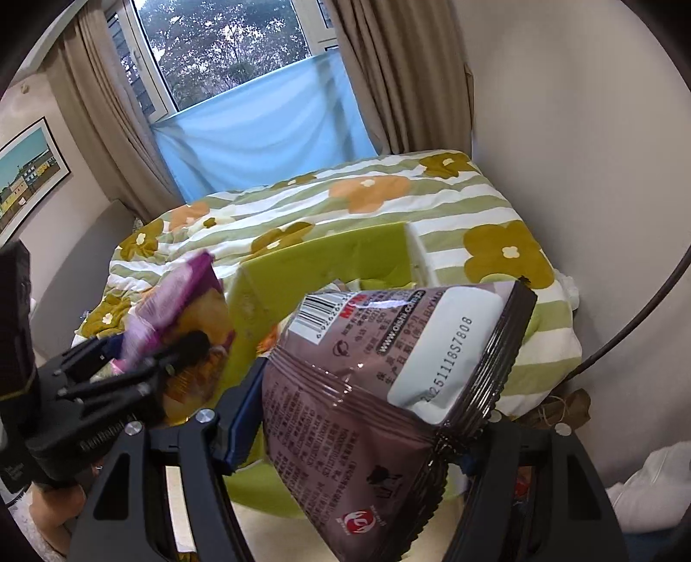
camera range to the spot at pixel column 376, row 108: 1171 mm
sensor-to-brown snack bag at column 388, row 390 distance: 76 mm
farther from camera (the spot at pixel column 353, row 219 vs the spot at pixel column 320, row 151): the spot at pixel column 320, row 151
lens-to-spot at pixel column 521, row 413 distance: 480 mm
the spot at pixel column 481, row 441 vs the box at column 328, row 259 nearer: the spot at pixel column 481, row 441
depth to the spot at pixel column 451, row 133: 1271 mm
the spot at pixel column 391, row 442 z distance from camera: 71 mm
